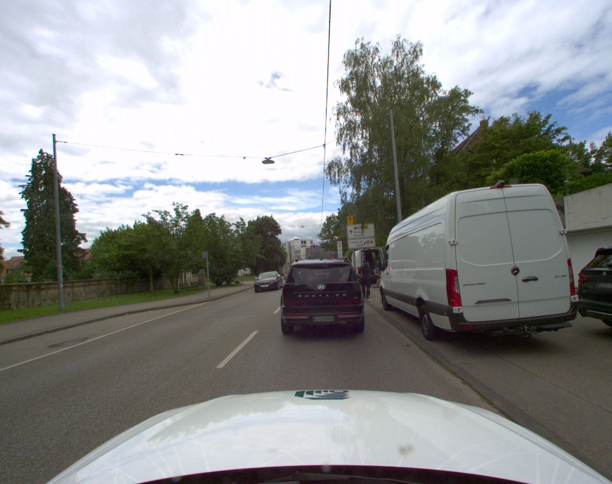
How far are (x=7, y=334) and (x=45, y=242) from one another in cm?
4418

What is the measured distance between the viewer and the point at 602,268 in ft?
17.2

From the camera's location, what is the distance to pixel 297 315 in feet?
22.3

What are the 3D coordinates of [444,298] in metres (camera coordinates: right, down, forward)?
(2.25, 0.90, 5.23)

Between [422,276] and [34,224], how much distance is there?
55965mm

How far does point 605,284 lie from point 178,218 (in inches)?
926

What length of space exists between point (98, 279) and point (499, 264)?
30.2 metres

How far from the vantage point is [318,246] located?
69.6 metres

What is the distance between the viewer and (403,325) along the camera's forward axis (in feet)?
25.5

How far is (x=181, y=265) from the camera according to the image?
23909mm

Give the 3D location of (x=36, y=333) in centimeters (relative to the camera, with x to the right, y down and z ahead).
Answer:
(-823, 279, 1025)

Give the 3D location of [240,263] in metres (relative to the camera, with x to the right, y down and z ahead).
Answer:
(-7.34, 2.43, 37.24)

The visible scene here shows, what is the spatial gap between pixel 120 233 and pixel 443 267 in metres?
32.2

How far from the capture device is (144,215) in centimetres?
2301

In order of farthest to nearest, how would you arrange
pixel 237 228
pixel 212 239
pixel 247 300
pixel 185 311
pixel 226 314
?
1. pixel 237 228
2. pixel 212 239
3. pixel 247 300
4. pixel 185 311
5. pixel 226 314

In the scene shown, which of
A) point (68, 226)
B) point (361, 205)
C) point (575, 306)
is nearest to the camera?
point (575, 306)

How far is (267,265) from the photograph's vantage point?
62882 millimetres

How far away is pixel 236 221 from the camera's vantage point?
3711cm

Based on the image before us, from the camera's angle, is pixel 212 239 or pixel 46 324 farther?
pixel 212 239

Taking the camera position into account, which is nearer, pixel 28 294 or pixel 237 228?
pixel 28 294

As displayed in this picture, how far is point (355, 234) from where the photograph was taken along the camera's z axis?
79.2 ft

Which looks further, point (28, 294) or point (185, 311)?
point (28, 294)

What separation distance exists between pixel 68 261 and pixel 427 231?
54.2 meters
